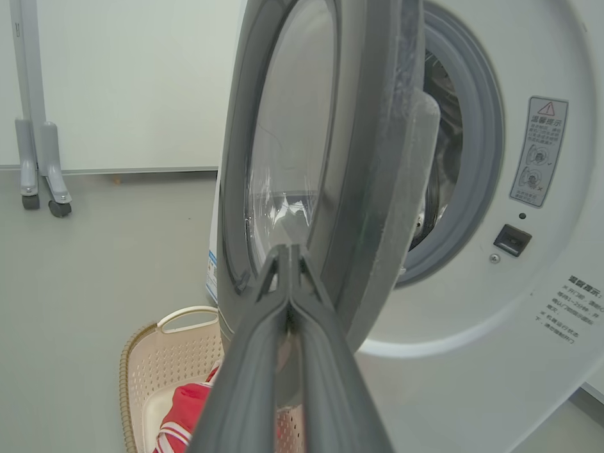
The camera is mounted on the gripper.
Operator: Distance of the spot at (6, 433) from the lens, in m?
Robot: About 0.405 meters from the camera.
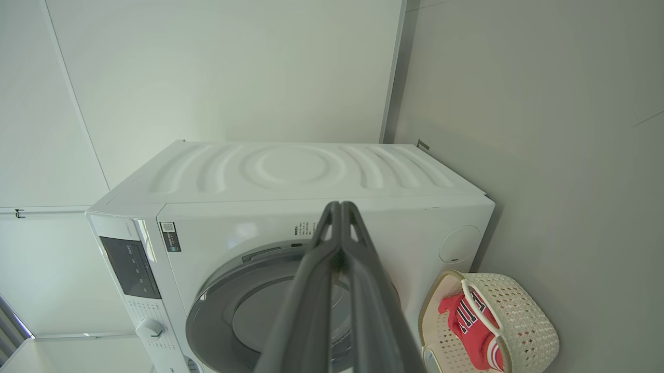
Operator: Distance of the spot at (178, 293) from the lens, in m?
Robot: About 0.552 meters from the camera.
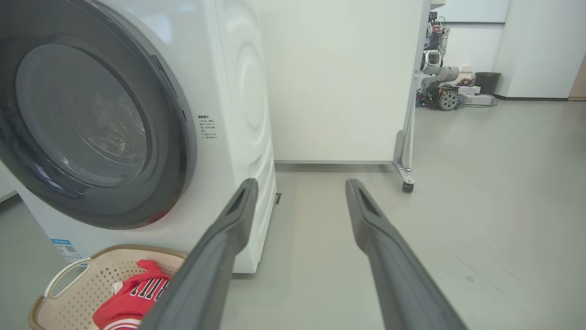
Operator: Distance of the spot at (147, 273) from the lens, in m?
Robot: About 0.523 meters from the camera.
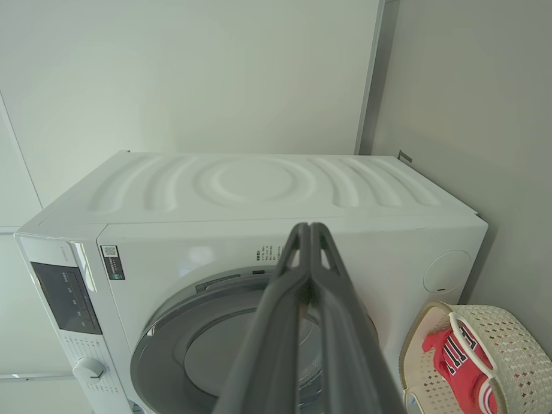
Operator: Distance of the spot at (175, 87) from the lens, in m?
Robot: About 0.959 meters from the camera.
